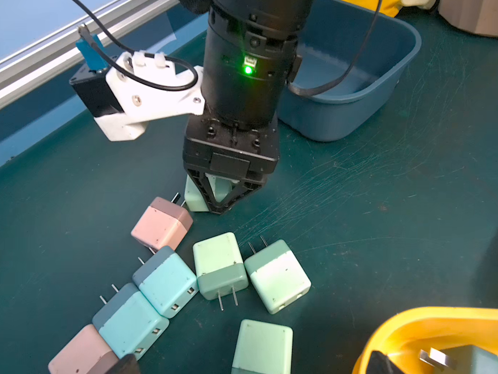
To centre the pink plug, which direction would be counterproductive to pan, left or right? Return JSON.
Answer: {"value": "right"}
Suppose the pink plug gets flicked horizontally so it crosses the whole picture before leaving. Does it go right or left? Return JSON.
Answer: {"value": "right"}
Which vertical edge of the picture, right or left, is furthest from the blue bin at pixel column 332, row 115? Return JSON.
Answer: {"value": "left"}
